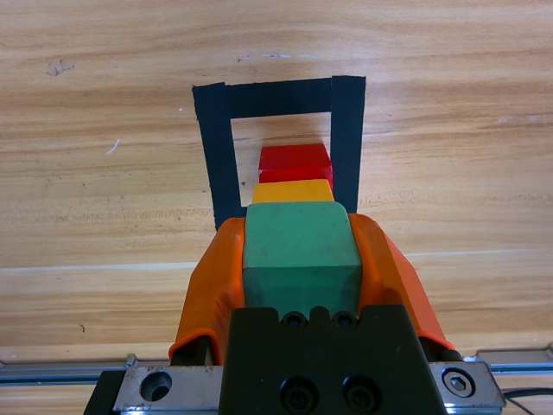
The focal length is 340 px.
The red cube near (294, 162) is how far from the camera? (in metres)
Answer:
0.192
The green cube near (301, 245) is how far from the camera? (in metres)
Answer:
0.117
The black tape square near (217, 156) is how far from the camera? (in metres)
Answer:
0.223
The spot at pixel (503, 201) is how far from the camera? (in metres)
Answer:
0.235
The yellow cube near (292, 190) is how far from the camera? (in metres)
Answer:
0.167
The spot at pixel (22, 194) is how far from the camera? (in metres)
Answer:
0.239
